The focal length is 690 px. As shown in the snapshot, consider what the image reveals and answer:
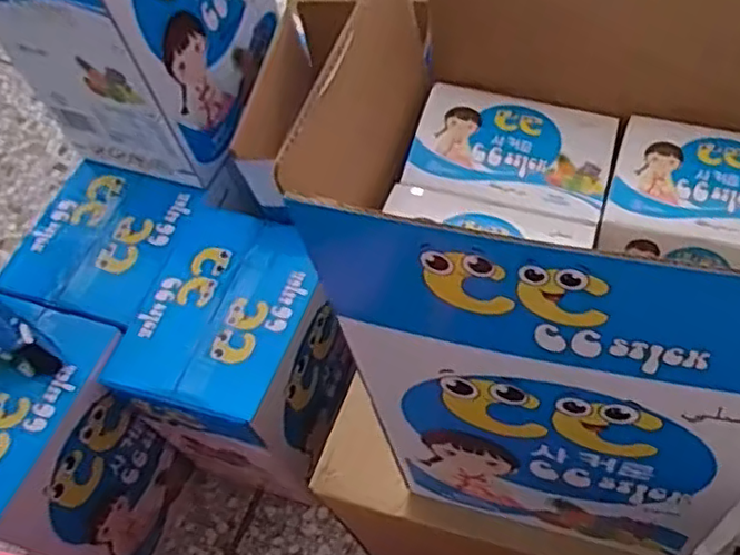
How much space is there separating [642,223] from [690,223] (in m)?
0.031

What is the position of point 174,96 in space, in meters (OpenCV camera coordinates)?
(-0.246, -0.228, 1.012)

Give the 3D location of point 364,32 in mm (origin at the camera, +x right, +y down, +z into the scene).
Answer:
(1, -140, 443)

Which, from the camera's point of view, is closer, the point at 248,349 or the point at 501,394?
the point at 501,394

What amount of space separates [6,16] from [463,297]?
2.687ft

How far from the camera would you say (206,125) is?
1.080 meters

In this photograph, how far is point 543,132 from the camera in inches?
20.21

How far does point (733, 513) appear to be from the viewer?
61.1 centimetres

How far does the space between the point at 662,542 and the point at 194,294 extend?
0.691 metres

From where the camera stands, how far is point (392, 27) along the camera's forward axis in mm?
483

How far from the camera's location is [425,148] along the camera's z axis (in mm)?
511

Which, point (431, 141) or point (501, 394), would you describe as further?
point (431, 141)

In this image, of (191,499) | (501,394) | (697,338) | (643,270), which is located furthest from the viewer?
(191,499)

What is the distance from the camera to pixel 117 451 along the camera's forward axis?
1.035 meters

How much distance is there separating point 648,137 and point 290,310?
571 mm

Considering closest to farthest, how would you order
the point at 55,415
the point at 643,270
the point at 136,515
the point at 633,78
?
the point at 643,270, the point at 633,78, the point at 55,415, the point at 136,515

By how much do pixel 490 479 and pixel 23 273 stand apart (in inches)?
30.37

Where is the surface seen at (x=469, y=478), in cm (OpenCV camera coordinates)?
(9.6, 19.3, 63.6)

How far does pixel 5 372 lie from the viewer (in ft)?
3.165

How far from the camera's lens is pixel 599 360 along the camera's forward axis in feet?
1.245

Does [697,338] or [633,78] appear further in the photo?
[633,78]

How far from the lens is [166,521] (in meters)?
1.187

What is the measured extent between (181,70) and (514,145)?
636mm
